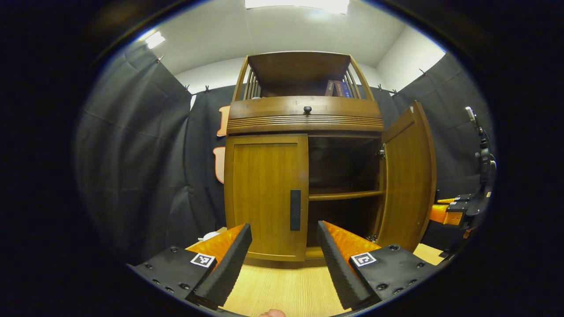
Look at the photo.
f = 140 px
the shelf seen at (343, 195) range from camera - 0.41m
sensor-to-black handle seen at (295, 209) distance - 0.38m
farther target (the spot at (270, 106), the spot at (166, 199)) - the spot at (166, 199)
